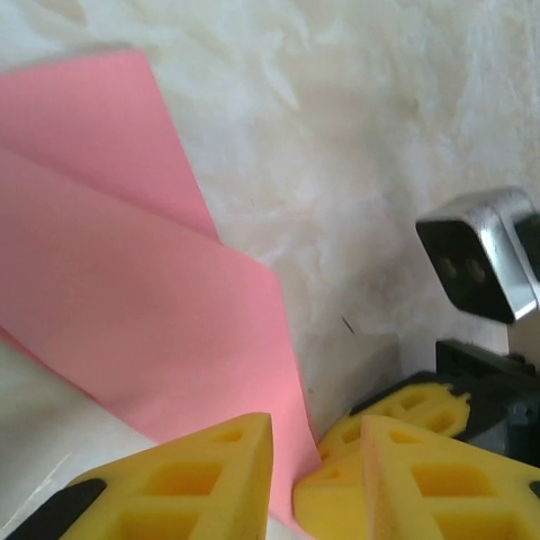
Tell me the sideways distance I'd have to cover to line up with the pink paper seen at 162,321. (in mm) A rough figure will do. left: 41
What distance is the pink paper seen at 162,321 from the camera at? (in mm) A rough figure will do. 116
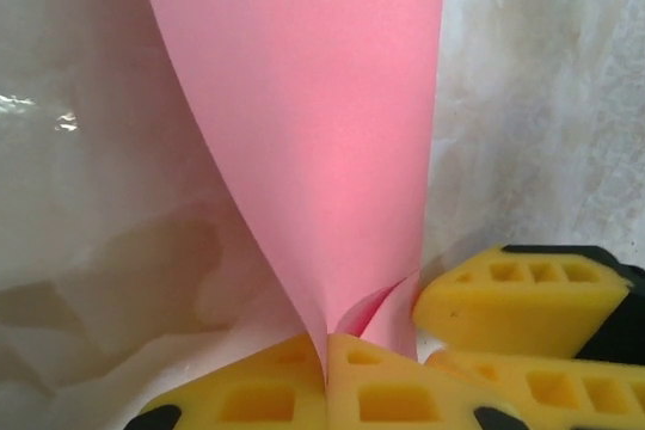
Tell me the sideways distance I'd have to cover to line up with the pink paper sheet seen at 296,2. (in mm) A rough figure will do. left: 7
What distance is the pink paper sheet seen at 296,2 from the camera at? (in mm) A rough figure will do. 94
